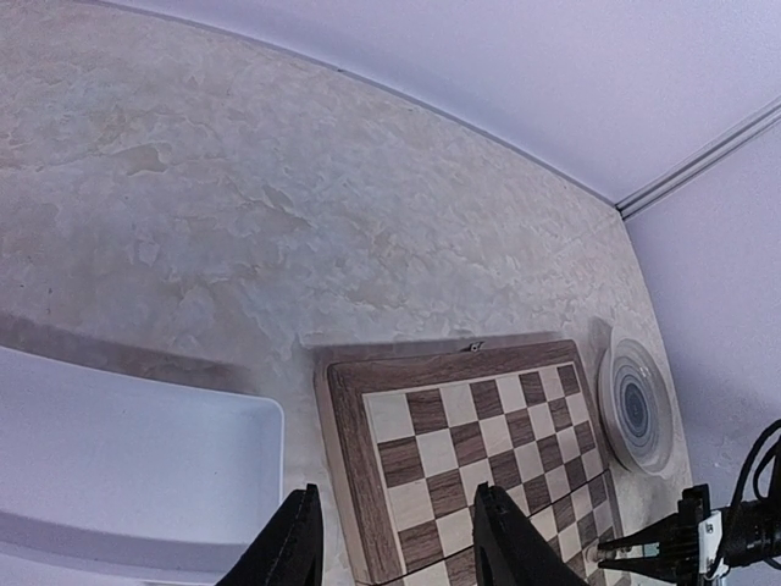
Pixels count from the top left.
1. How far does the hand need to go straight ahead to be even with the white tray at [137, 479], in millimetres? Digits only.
67
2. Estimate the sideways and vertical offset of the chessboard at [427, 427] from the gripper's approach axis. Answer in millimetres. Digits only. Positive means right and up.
24, -122
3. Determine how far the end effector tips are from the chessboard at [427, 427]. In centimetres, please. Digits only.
20
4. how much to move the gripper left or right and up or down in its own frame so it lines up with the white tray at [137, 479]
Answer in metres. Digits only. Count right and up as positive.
-0.14, -0.09
